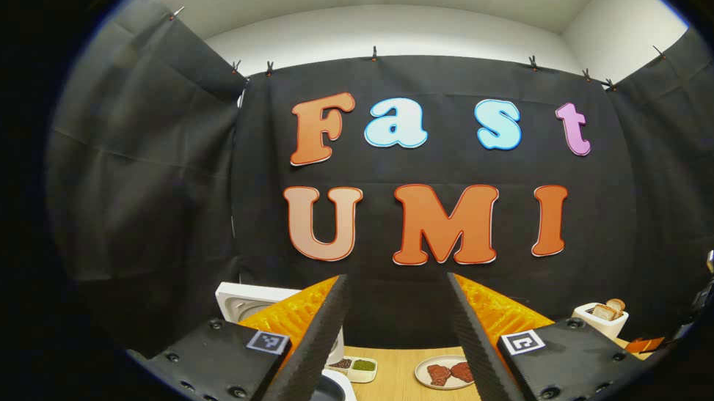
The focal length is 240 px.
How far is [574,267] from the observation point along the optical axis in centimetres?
60.5

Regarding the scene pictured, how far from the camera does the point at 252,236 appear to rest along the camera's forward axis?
1049mm

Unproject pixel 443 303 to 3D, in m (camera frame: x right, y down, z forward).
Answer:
(0.307, 0.449, 0.766)

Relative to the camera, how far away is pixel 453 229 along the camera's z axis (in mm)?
776

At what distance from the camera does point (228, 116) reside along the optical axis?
990 millimetres

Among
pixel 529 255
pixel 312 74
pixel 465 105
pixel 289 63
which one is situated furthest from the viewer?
pixel 289 63

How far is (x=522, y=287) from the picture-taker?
2.222ft

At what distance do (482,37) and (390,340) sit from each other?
1944mm

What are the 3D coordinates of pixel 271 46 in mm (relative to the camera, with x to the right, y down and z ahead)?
(-633, -1136, 1184)

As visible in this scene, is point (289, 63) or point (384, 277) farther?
point (289, 63)

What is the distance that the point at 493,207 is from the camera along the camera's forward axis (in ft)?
2.409

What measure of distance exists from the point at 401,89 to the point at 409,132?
9.32 inches

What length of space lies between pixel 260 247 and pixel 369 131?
30.79 inches

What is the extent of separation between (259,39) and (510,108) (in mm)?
1732

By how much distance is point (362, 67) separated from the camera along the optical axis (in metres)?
0.940

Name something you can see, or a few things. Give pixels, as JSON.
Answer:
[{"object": "open rice cooker", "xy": [326, 399]}]

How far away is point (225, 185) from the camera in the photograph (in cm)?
100.3

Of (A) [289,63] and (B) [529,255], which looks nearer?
(B) [529,255]
